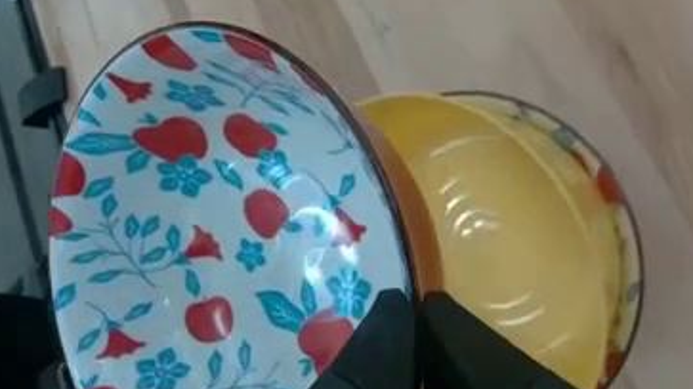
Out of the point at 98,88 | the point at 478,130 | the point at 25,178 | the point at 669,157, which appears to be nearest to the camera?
the point at 98,88

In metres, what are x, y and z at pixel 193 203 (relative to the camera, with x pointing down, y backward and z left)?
(0.002, -0.174, 0.043)

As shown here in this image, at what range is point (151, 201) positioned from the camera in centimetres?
17.4

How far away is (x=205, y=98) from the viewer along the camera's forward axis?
151 mm

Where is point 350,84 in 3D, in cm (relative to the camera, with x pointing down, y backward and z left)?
(-5.3, -30.3, -0.2)

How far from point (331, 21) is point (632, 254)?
192 millimetres

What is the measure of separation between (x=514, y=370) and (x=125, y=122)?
0.12 m

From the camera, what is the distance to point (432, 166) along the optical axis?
186 mm

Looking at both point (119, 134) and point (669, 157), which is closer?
point (119, 134)

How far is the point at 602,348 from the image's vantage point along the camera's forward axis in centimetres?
15.6

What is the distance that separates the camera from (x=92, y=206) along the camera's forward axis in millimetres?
172

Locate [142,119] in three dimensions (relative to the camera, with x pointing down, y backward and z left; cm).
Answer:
(-1.9, -15.8, 5.2)

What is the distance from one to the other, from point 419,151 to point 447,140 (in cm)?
1.1

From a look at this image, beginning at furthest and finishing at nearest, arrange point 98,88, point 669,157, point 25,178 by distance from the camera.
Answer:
point 25,178, point 669,157, point 98,88

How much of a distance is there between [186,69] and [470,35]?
6.20 inches

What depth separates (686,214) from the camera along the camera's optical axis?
218mm

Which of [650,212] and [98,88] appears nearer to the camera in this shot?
[98,88]

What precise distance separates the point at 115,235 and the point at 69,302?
0.02 m

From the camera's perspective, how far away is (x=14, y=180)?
210.9cm

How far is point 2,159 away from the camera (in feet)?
7.06

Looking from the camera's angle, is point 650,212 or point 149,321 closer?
point 149,321

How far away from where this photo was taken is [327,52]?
0.31m

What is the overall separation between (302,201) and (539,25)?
0.467 ft
